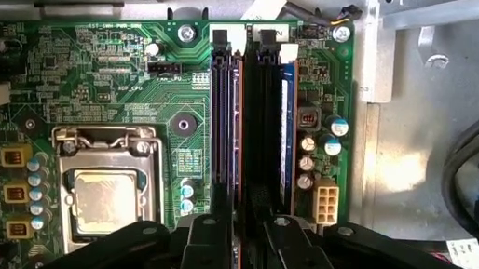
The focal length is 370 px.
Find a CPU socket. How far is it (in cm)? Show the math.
Location: (111, 186)
Edges: (60, 190), (161, 179)
Size in the image = √((161 - 60)² + (190 - 179)²) = 102 px
Actual size ≈ 4.9 cm
Depth = focal length · actual size / size in the image = 370 · 4.9 / 102 = 17.8 cm
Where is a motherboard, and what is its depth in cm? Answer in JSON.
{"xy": [61, 134], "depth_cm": 17.4}
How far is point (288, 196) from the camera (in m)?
0.151
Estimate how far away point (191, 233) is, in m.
0.107
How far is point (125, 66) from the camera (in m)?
0.175
